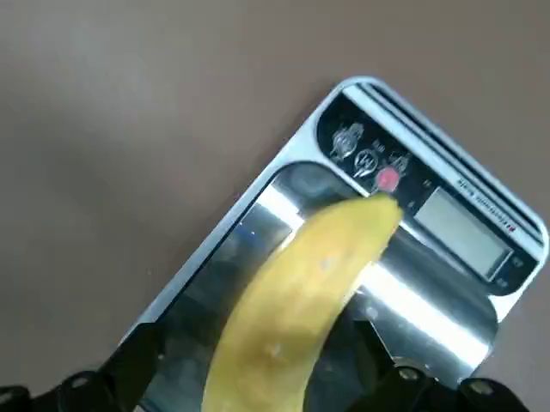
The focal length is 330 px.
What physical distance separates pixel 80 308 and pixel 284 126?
0.517 feet

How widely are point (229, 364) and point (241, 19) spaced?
19.1 cm

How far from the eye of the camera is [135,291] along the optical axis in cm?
18.9

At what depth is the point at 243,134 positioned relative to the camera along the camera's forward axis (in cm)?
19.8

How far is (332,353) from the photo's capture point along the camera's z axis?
0.539ft

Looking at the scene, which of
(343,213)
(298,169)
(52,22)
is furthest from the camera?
(52,22)

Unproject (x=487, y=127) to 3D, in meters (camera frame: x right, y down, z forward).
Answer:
(0.132, -0.050, 0.207)

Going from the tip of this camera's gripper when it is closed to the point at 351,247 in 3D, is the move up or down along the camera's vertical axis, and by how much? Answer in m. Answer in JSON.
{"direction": "up", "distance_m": 0.037}

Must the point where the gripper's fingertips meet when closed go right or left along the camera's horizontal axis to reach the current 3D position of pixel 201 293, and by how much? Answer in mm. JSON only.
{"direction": "left", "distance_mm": 29}

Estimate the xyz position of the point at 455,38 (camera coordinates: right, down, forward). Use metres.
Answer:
(0.113, -0.107, 0.208)

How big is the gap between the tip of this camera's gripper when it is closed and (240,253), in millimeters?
35

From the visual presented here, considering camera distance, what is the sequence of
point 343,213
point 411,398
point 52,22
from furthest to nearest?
point 52,22
point 343,213
point 411,398

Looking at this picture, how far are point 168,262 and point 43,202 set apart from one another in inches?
3.12

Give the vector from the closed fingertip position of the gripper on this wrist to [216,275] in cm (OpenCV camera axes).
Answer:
(-2.1, -2.0, 1.2)

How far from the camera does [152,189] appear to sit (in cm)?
19.3

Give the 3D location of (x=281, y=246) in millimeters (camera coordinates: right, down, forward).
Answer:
(2, 18, 151)

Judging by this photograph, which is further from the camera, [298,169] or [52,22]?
[52,22]

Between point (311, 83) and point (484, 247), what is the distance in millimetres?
135

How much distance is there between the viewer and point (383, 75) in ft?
0.669

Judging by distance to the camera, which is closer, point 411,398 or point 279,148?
point 411,398

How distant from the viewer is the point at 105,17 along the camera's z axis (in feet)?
0.644

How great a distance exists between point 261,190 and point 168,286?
68 mm

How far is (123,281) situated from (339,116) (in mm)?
152

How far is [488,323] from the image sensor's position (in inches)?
6.70

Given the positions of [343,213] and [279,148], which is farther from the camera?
[279,148]

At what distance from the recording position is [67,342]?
186 millimetres

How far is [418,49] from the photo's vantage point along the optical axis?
20.6 cm
